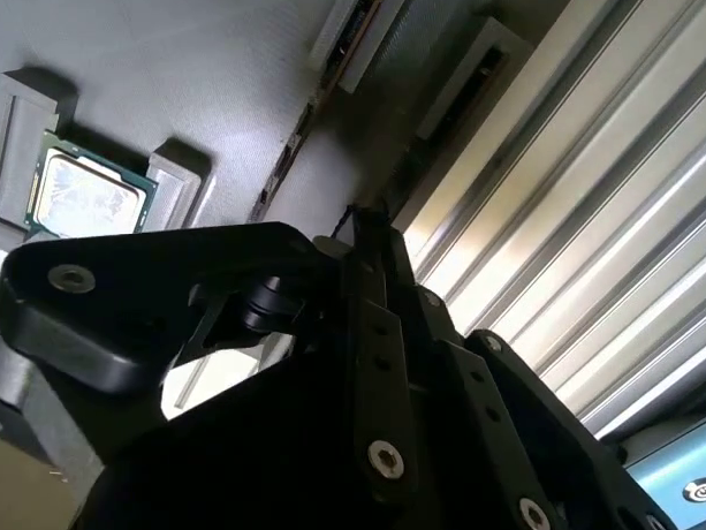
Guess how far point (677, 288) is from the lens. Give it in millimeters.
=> 192 millimeters
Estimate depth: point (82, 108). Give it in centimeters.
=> 14.8 centimeters
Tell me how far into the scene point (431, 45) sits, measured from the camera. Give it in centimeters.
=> 14.0 centimeters
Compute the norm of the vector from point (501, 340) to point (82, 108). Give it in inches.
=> 5.9 inches
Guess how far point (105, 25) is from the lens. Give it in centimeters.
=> 13.6 centimeters
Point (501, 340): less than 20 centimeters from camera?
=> yes
